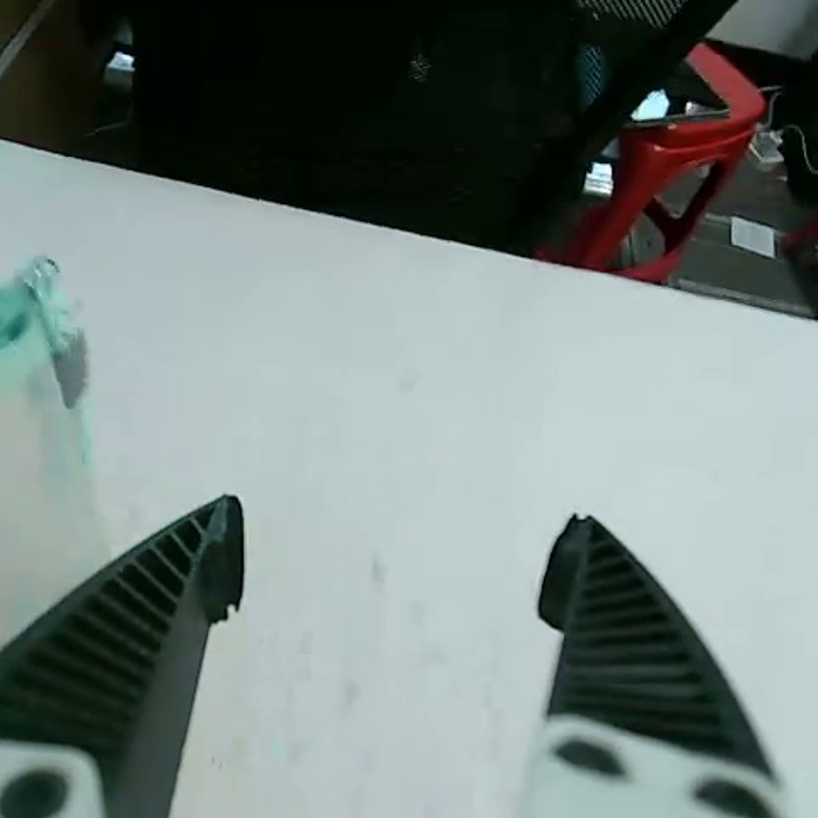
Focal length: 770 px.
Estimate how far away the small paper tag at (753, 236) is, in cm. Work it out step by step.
True size: about 10.2 cm
Edges: (731, 229), (773, 243)
Size in the image = sqrt((773 - 731)^2 + (243 - 229)^2) = 44 px
Depth = focal length * true size / size in the image = 770 * 10.2 / 44 = 178.5 cm
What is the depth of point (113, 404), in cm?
41.9
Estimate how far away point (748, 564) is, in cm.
42.3
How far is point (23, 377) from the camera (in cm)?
42.2
